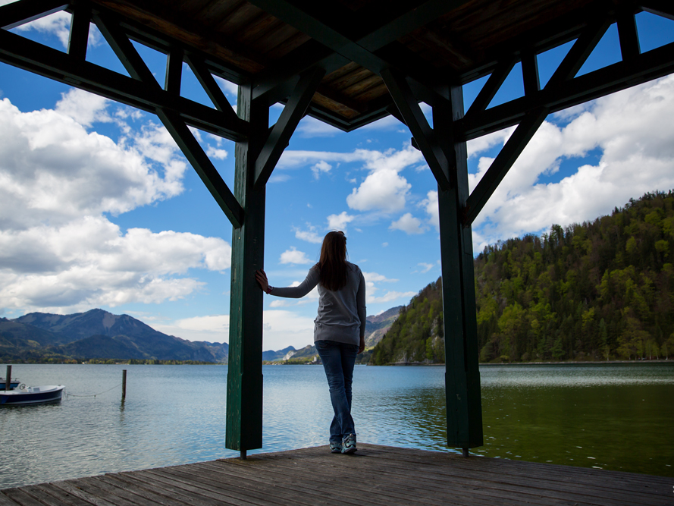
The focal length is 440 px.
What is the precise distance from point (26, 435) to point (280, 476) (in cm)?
1626

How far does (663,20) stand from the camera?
2909mm

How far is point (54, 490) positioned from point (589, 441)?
11.1 m

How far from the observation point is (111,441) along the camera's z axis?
13.4 meters

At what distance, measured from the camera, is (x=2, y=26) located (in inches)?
97.0

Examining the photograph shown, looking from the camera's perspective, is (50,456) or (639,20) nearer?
(639,20)

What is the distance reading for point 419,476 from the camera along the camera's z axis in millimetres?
2565

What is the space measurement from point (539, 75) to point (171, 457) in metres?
11.6

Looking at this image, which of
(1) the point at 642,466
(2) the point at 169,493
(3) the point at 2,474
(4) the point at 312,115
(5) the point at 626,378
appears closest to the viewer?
(2) the point at 169,493

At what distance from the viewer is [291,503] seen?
80.6 inches

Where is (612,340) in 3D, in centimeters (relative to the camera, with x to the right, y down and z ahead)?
(4658, 1475, 7386)

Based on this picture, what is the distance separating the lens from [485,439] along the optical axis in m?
10.8

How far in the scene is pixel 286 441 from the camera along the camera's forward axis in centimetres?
1284

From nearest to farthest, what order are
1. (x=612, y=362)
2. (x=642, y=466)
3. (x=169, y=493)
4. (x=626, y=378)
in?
1. (x=169, y=493)
2. (x=642, y=466)
3. (x=626, y=378)
4. (x=612, y=362)

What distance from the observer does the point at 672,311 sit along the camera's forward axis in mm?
74055

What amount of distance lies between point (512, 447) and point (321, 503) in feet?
30.4

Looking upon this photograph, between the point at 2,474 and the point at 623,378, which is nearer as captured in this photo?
the point at 2,474

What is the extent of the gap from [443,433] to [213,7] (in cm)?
1211

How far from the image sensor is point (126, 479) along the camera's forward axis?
2545mm

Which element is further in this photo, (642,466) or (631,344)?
(631,344)

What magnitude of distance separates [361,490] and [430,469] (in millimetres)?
689

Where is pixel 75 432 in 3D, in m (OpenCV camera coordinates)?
(-9.01, 6.16, 15.24)

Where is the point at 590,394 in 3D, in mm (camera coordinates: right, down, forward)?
(12337, 6884, 21208)
